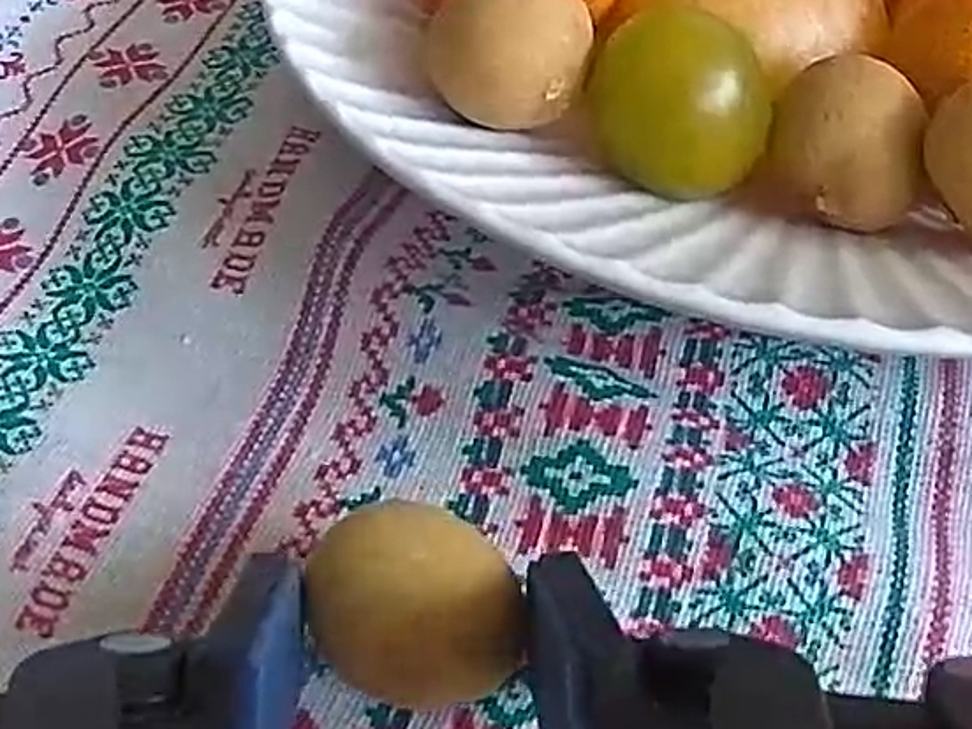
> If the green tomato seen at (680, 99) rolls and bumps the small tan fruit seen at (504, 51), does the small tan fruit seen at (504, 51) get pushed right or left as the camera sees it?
left
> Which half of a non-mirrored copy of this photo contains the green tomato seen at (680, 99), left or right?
right
